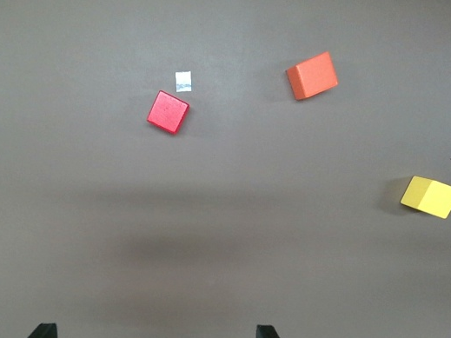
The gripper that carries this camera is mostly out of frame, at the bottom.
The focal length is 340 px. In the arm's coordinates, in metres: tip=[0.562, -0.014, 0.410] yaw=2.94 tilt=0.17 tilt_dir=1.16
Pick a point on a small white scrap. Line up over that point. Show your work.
Small white scrap: at (184, 82)
Where the gripper would land: (181, 178)
Gap right in the picture ≈ 0.006 m
Gap up in the picture ≈ 0.154 m
Picture right, in the arm's axes = (cos(yaw), sin(yaw)) = (cos(2.94), sin(2.94)) = (-0.980, 0.200)
Picture up, in the arm's axes = (-sin(yaw), cos(yaw)) = (-0.200, -0.980)
Move = gap right × picture right + gap up × picture up = 0.006 × (-0.980, 0.200) + 0.154 × (-0.200, -0.980) = (-0.037, -0.150) m
Goal = tip + move = (0.562, -0.014) + (-0.037, -0.150) = (0.525, -0.164) m
Distance to move = √((-0.037)² + (-0.150)²) = 0.154 m
Lined up already (within 0.02 m)? 0.154 ≥ 0.02, so no
